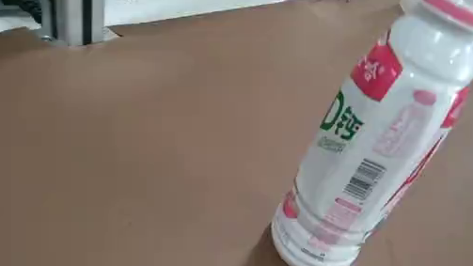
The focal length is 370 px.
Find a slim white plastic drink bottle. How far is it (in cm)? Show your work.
Location: (376, 138)
Edges: (341, 86), (435, 152)
Size in pixels = √((435 − 341)² + (152 − 86)²) = 115 px
Real size ≈ 6.0 cm
Distance from the camera = focal length × real size ÷ size in pixels = 370 × 6.0 ÷ 115 = 19.3 cm
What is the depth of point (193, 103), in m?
0.356
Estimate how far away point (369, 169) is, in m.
0.193
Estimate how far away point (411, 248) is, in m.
0.308
